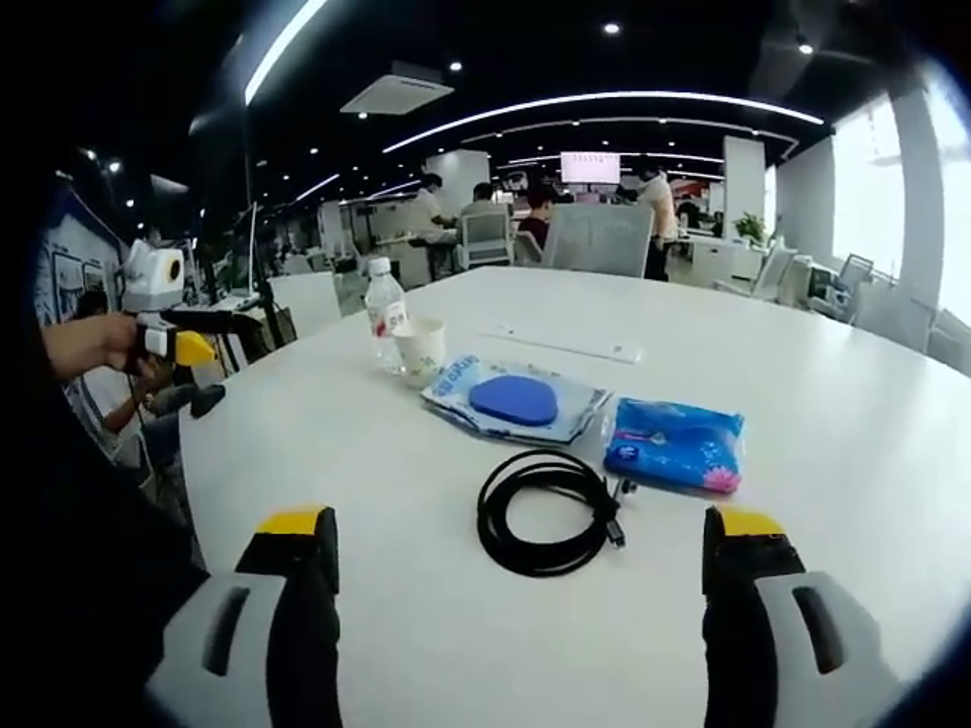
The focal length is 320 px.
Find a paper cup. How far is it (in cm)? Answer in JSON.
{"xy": [419, 337], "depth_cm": 40.2}
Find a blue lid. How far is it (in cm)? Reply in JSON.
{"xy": [510, 398], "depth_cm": 38.3}
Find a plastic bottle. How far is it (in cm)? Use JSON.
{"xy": [386, 296], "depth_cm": 44.1}
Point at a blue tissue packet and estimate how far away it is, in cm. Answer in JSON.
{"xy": [678, 443], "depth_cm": 27.2}
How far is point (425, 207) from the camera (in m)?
3.377
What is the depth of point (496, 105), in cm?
335.6
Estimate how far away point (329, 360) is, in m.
0.558
